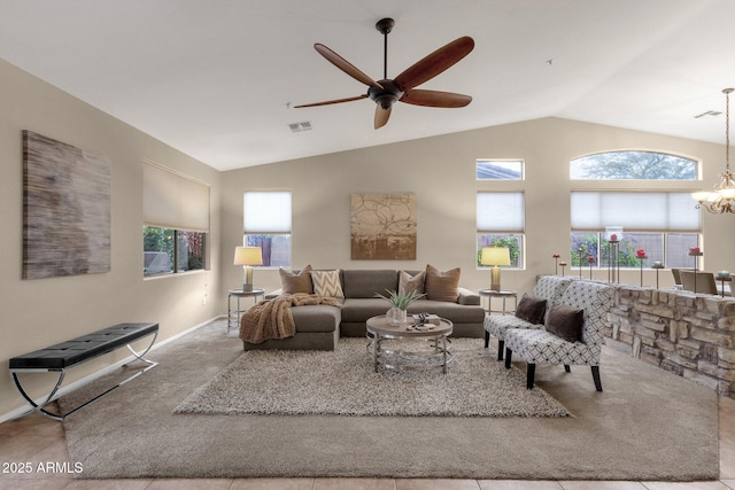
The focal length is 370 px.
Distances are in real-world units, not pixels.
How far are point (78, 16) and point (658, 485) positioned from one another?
4.19 m

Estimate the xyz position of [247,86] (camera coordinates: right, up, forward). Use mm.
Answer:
(-1153, 1523, 3518)

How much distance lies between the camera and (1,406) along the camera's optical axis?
2.53m

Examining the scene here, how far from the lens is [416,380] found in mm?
3221

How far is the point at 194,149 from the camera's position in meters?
5.01

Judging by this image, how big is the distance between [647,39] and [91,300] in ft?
19.4

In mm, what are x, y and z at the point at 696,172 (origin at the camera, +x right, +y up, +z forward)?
(5608, 1233, 6238)

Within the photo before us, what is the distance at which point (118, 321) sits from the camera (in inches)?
146

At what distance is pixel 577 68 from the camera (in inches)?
168

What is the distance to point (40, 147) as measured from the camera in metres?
2.82

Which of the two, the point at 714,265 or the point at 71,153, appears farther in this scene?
the point at 714,265

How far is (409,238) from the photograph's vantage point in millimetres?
6129

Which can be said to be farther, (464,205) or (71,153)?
(464,205)

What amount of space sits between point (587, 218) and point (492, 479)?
5512mm

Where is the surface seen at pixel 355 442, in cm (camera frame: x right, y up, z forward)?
(-7, -121, 224)

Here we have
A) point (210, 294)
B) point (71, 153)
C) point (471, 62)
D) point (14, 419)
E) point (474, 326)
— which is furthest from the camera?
point (210, 294)

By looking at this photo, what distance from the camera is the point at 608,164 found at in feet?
20.4

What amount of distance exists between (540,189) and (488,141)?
3.90ft

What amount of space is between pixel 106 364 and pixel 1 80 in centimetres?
249

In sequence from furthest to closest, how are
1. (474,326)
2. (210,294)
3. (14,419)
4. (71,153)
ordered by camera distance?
1. (210,294)
2. (474,326)
3. (71,153)
4. (14,419)

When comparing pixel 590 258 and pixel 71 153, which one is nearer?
pixel 71 153

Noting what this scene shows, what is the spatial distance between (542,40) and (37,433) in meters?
5.17

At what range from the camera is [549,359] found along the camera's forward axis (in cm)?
297
